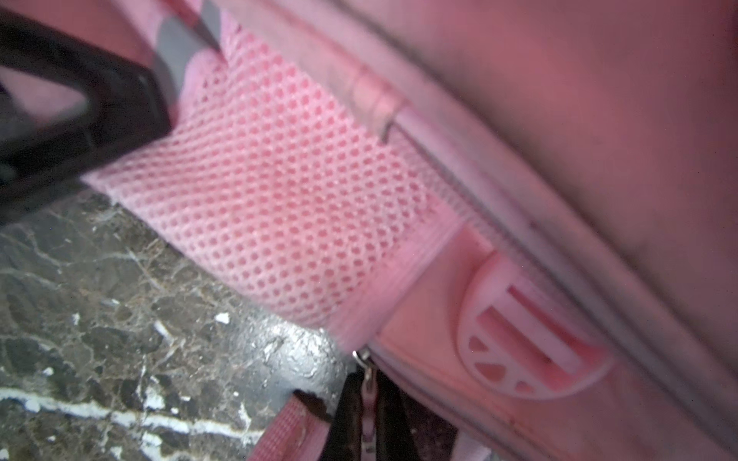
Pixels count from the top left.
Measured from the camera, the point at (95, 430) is 0.119 m away.
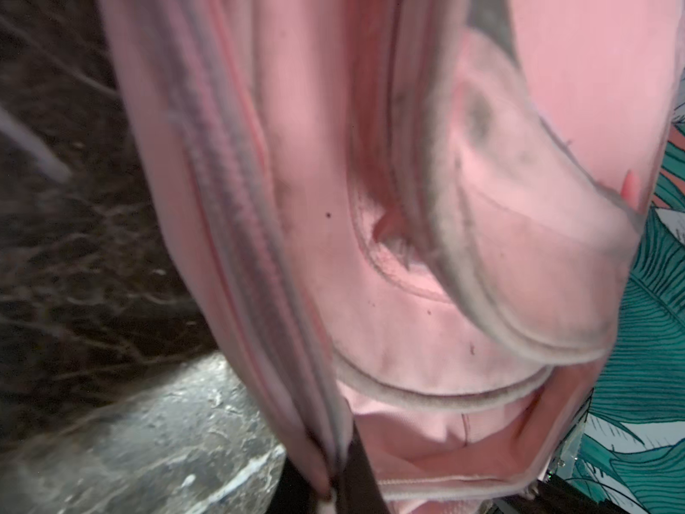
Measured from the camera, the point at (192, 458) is 0.109 m away.
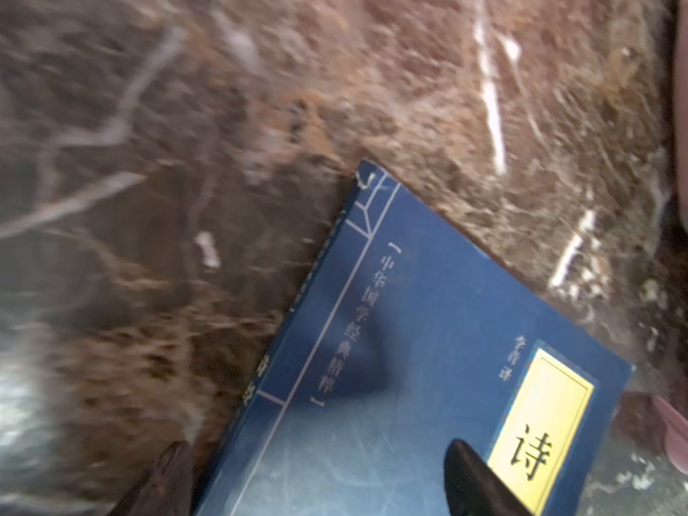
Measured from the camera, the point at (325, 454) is 0.106 m away.
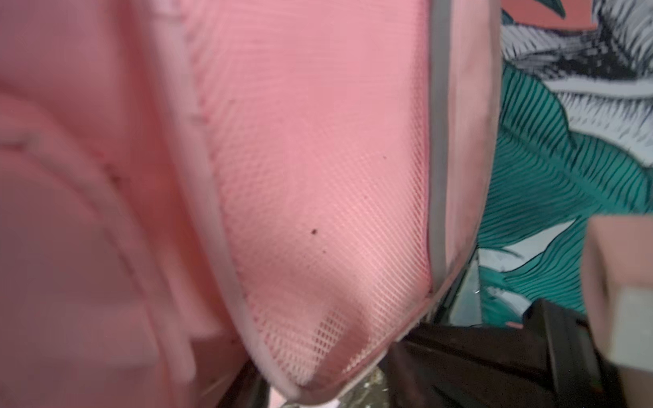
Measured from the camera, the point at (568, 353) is 0.119 m away.
